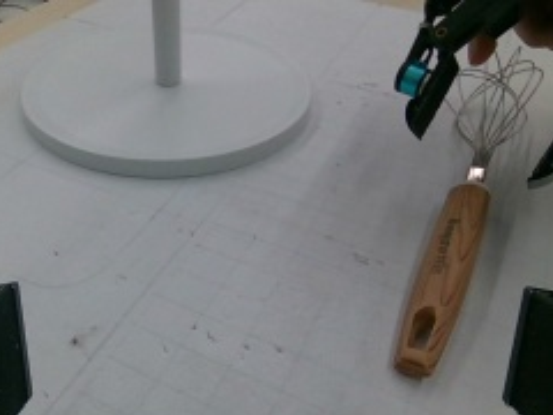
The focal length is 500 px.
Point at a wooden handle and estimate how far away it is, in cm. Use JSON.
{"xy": [441, 280], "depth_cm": 22.5}
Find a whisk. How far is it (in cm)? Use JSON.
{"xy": [496, 91], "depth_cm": 39.4}
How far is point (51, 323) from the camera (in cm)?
22.7
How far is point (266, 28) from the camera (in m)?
0.47
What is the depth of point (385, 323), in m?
0.23
